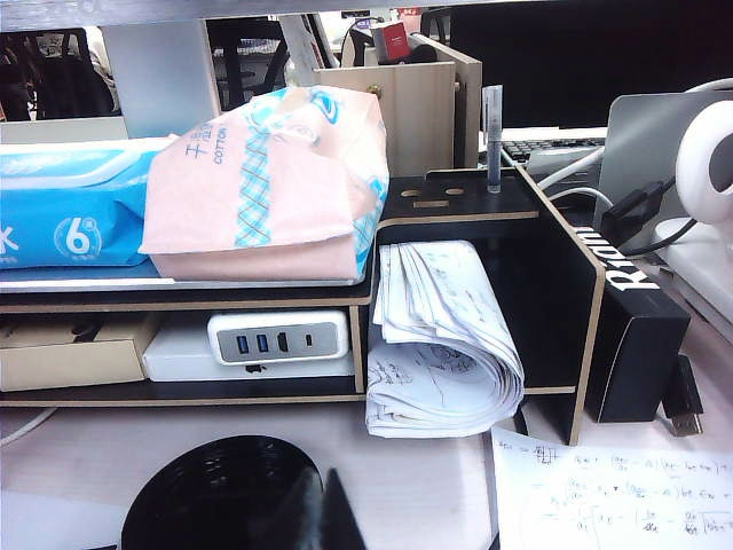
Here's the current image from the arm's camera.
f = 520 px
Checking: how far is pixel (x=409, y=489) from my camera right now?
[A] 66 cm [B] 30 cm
B
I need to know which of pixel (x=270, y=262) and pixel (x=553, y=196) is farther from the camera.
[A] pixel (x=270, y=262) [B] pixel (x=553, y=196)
B
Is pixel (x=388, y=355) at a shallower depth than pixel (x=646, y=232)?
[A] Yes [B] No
A
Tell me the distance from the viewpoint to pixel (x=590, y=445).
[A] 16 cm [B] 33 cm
B
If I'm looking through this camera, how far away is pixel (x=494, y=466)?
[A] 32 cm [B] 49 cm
A
